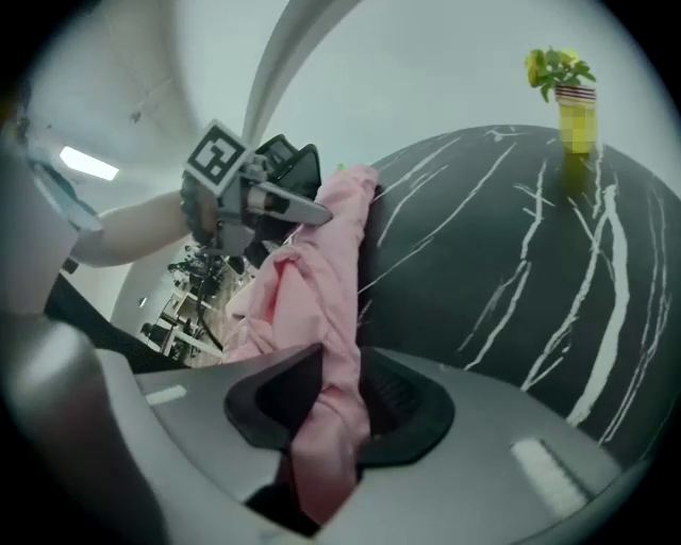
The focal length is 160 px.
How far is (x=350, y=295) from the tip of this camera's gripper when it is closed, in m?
0.05

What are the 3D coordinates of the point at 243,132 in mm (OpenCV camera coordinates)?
(-1062, -1414, 1195)

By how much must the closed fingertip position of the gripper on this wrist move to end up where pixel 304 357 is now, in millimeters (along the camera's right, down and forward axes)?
(-16, -2, -23)

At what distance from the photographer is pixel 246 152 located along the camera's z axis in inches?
5.08

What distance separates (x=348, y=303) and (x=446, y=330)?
0.08 m

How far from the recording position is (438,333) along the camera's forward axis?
10.0cm

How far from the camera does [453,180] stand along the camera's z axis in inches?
7.46

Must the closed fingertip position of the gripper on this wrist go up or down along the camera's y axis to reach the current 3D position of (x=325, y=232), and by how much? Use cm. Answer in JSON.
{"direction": "up", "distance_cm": 9.8}

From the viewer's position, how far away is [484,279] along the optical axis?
101mm

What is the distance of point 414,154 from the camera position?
0.32m

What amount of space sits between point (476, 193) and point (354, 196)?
0.568ft

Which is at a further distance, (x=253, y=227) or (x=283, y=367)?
(x=253, y=227)

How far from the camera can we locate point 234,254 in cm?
19.1

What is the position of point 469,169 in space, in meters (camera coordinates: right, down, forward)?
(0.189, -0.149, 0.183)

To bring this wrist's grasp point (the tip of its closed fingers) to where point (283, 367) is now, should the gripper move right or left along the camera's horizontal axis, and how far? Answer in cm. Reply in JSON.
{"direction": "left", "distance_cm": 2.2}

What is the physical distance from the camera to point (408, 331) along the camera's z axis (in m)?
0.11

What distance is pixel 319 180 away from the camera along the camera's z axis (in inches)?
36.77

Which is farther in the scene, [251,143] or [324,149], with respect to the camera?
[251,143]

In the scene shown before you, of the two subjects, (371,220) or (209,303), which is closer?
(371,220)

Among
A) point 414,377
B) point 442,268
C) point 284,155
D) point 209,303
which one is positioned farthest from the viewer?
point 209,303

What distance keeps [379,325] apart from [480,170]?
0.26 meters

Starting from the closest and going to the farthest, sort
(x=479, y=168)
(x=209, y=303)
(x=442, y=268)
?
(x=442, y=268) < (x=479, y=168) < (x=209, y=303)

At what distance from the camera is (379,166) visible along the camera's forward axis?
0.38m

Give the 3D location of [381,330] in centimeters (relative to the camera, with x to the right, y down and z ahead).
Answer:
(3.0, 5.2, 12.7)

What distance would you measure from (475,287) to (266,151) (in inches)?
34.85

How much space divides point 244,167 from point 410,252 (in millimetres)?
212

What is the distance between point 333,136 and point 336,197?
3.203ft
